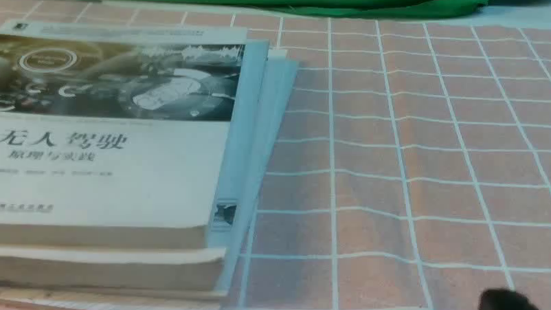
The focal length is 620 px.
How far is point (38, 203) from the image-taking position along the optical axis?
280mm

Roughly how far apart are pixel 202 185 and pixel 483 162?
179mm

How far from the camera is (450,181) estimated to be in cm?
35.2

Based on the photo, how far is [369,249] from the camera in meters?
0.302

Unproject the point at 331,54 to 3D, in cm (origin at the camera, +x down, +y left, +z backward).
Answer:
(-7.9, -4.4, -49.1)

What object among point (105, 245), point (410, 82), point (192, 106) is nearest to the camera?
point (105, 245)

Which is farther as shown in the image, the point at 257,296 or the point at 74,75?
the point at 74,75

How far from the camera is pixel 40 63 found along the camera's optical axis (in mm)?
386

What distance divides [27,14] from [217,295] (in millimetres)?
366

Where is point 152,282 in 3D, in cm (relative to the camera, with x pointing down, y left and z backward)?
(5.4, 5.2, -26.8)

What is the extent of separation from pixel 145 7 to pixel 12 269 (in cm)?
33.1

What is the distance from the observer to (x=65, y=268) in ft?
0.876

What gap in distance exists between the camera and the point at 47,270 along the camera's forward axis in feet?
0.887

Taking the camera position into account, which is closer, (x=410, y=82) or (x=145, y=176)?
(x=145, y=176)

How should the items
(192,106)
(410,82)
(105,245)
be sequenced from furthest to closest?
1. (410,82)
2. (192,106)
3. (105,245)

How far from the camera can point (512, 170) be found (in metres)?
0.361

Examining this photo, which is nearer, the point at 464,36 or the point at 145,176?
the point at 145,176

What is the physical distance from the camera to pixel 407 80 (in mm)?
456

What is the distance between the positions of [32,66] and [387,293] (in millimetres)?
248

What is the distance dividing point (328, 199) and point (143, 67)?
0.457 feet

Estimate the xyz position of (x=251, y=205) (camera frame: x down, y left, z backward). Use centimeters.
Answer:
(2.6, 1.2, -32.6)

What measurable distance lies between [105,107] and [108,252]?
0.344 ft

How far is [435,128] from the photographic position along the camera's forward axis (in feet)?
1.312
